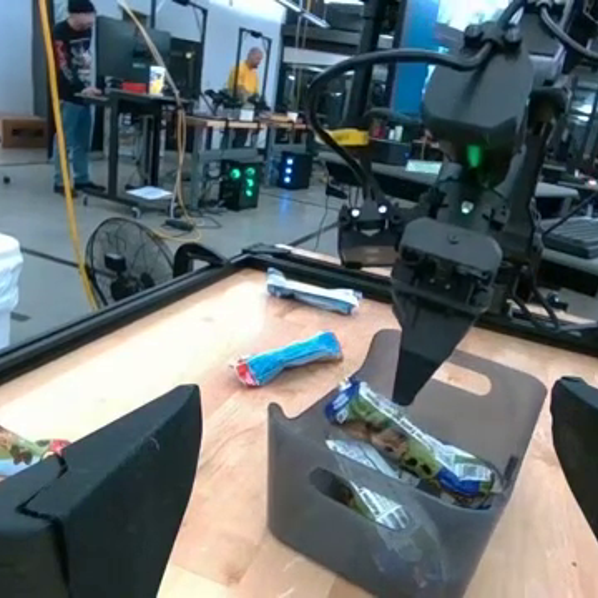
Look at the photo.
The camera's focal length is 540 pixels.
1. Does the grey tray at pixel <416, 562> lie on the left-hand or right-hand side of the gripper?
right
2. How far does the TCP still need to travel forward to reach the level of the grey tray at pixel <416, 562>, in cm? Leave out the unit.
11.8
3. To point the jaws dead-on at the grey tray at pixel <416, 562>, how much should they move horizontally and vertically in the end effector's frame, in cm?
right: 3.7, then down: 16.4
